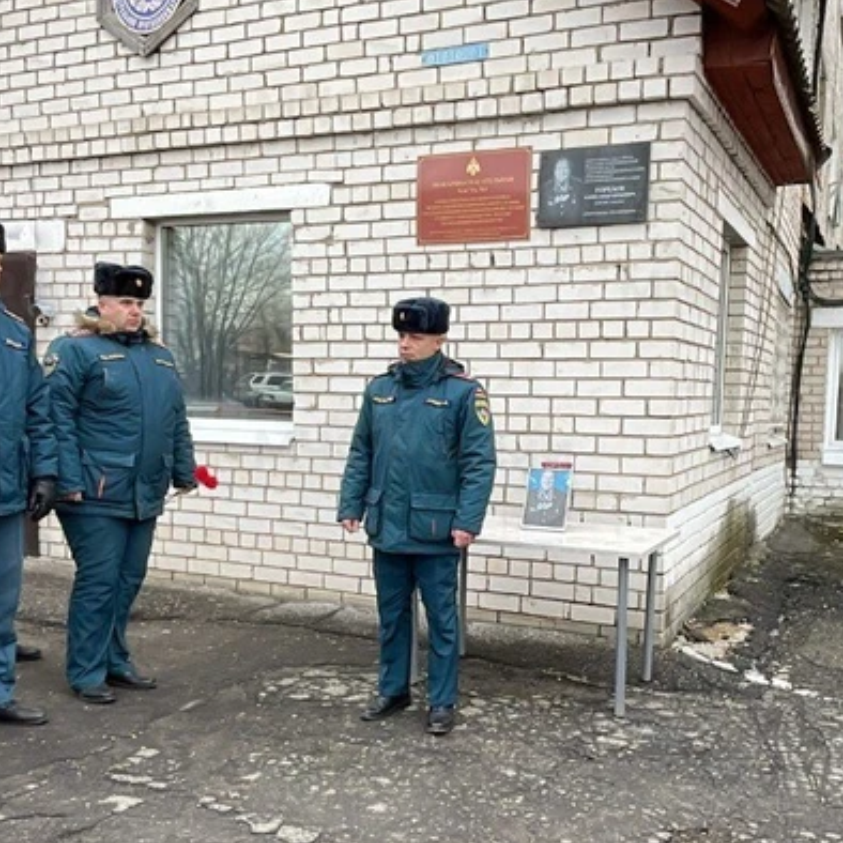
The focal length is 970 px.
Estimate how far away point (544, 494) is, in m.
4.785
